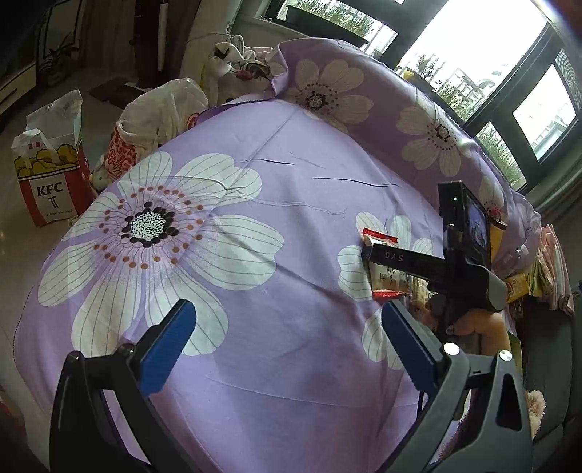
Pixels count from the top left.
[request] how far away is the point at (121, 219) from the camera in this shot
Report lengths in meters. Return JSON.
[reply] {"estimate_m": 0.167}
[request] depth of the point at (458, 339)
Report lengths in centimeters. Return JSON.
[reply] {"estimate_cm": 13.9}
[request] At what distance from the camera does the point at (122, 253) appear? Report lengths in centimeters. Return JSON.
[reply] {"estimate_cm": 15.1}
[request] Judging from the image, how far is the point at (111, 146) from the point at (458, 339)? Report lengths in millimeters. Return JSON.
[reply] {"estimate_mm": 674}
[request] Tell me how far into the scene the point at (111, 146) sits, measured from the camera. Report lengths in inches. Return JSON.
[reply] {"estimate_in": 14.2}
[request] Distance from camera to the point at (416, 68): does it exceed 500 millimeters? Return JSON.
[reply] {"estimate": true}
